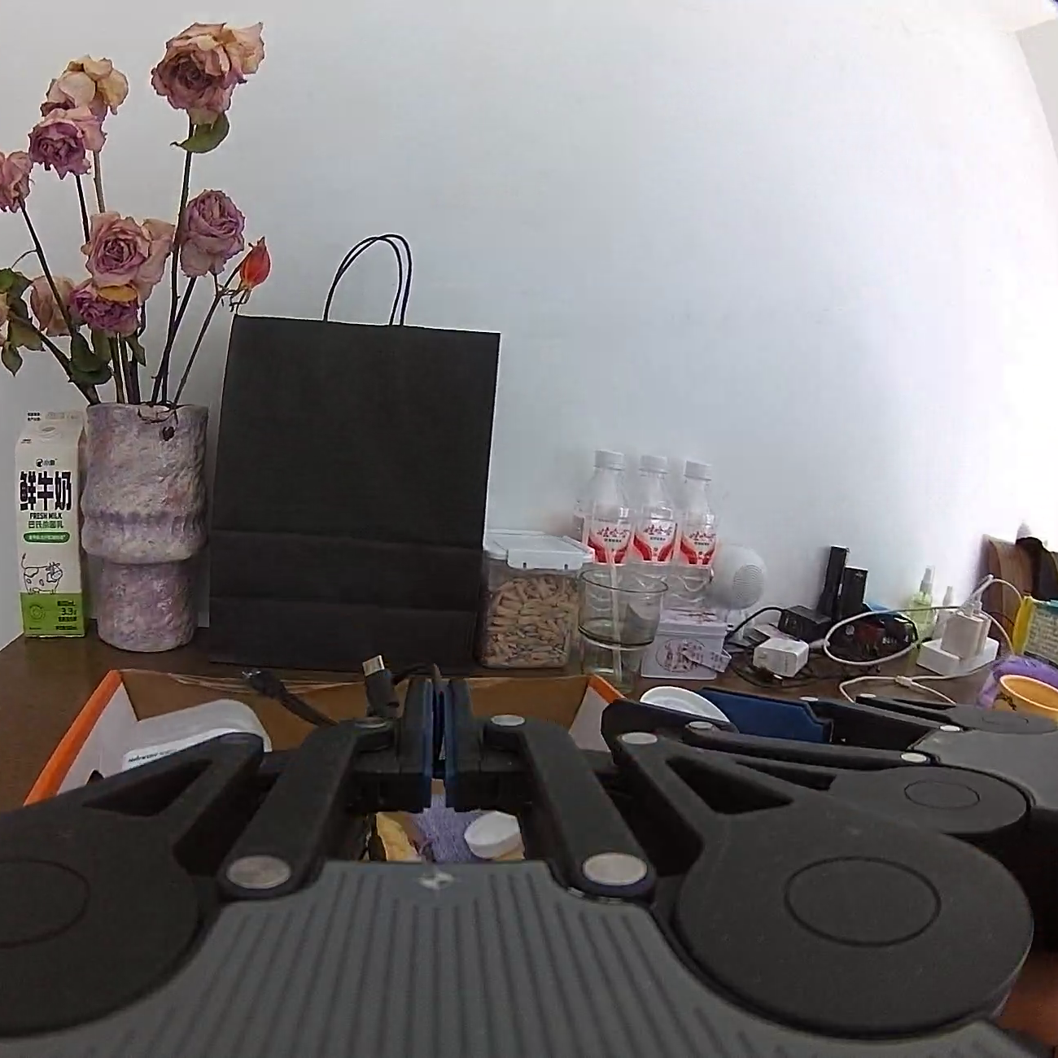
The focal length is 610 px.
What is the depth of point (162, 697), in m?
0.356
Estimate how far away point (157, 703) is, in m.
0.353
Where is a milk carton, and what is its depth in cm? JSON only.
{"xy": [47, 453], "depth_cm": 50.6}
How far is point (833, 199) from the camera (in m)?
0.664
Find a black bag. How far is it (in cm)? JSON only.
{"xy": [346, 545], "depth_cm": 55.0}
